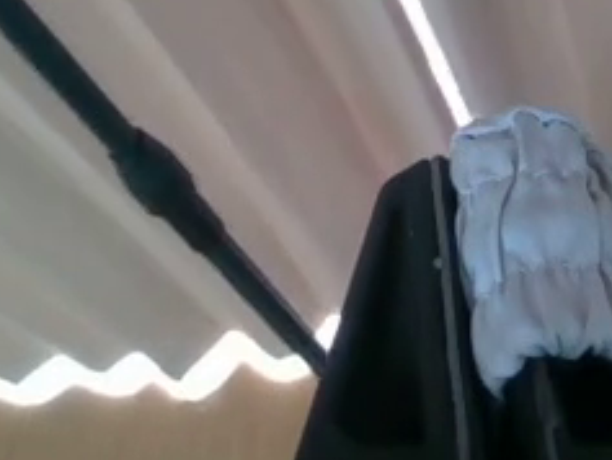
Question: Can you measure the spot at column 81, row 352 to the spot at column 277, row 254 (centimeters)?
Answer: I get 51.4cm.

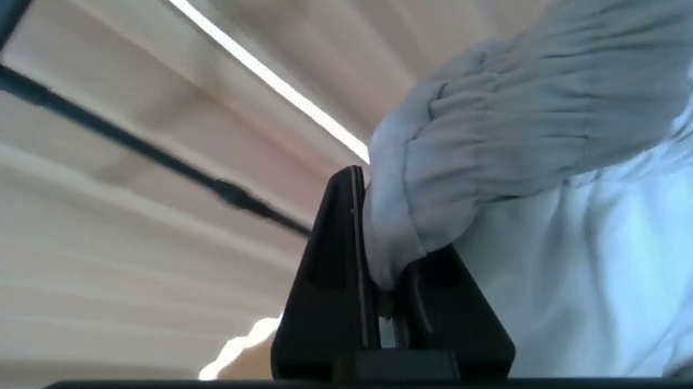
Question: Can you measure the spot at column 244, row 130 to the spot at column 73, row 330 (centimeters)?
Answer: I get 83.4cm.

